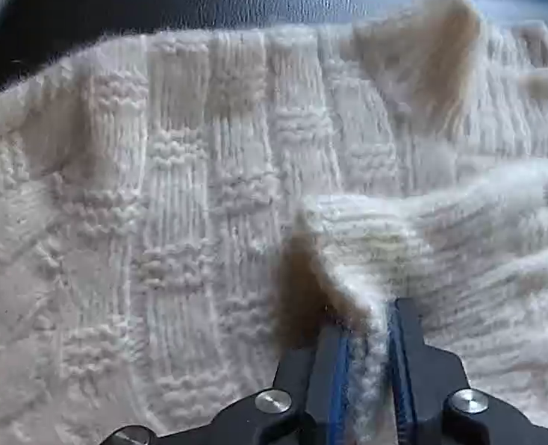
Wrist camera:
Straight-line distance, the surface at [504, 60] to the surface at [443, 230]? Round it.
Straight line: 10cm.
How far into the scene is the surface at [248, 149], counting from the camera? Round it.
14cm, roughly.
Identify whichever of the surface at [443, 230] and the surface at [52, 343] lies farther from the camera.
The surface at [443, 230] is deeper.
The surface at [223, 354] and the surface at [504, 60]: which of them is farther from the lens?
That would be the surface at [504, 60].
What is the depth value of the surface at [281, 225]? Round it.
Maybe 13cm.
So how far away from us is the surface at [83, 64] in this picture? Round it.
That's 13cm.
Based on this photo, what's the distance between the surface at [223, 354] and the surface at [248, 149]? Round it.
Looks like 6cm.
